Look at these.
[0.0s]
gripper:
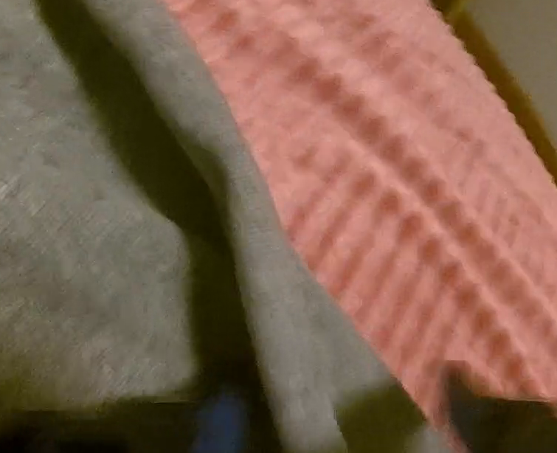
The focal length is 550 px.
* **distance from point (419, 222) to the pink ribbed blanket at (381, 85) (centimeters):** 7.2
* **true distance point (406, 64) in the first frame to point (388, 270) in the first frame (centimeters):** 12.5
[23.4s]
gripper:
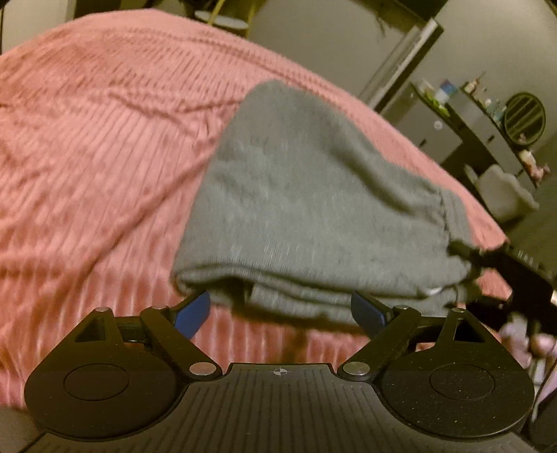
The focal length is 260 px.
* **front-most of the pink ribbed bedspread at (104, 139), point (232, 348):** point (232, 348)
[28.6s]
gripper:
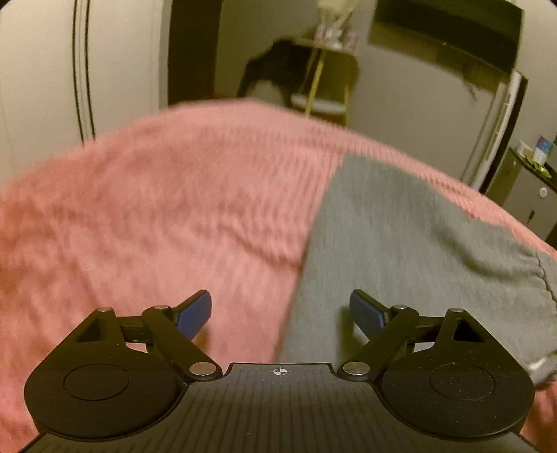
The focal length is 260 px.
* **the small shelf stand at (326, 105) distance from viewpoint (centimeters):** 162.2
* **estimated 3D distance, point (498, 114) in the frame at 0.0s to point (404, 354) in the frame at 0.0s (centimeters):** 19.8
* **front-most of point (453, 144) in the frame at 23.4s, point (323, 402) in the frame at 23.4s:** point (323, 402) in the frame at 23.4s
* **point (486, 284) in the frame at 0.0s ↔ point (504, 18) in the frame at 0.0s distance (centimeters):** 152.8
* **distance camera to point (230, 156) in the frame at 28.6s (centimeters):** 39.3
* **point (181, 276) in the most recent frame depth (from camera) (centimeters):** 22.5
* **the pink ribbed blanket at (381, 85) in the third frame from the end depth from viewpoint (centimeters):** 25.4
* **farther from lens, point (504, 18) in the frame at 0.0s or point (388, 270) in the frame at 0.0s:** point (504, 18) in the frame at 0.0s
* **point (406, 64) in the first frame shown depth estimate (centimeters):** 27.6
